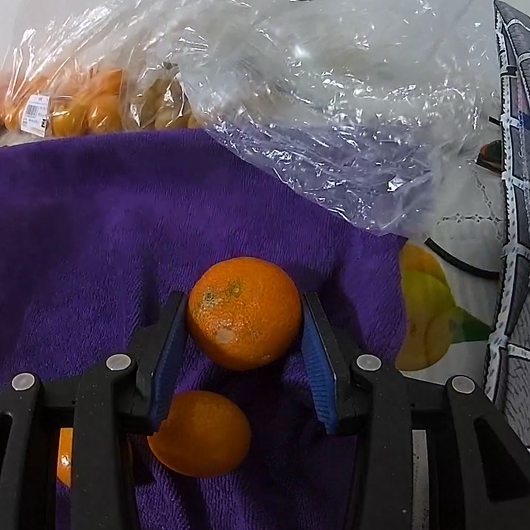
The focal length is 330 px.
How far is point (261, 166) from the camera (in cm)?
14.7
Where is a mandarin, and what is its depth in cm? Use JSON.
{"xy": [244, 307], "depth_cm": 10.1}
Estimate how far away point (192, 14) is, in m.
0.184
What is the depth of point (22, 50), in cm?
24.9
